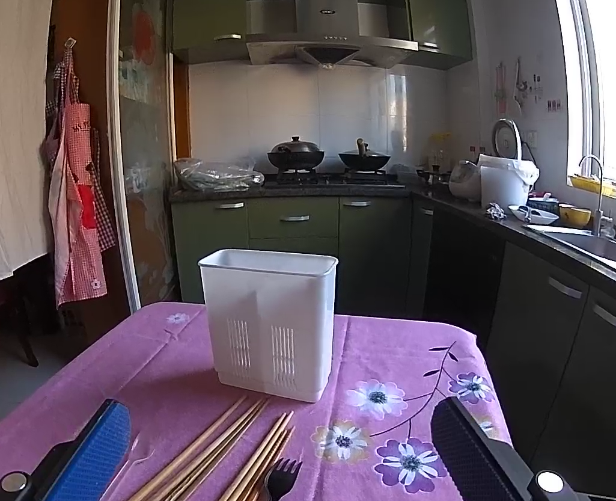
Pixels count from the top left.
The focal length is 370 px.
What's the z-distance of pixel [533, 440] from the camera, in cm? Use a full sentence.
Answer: From the viewpoint of this photo, pixel [533, 440] is 82.4cm away.
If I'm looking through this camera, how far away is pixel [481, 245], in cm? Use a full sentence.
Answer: Looking through the camera, pixel [481, 245] is about 123.0cm away.
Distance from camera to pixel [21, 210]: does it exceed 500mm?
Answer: yep
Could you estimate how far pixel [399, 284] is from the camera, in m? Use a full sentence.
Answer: Pixel [399, 284] lies at roughly 2.065m from the camera.
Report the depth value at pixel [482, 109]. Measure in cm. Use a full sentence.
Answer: Looking through the camera, pixel [482, 109] is about 190.5cm away.
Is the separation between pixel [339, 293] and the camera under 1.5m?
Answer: nope
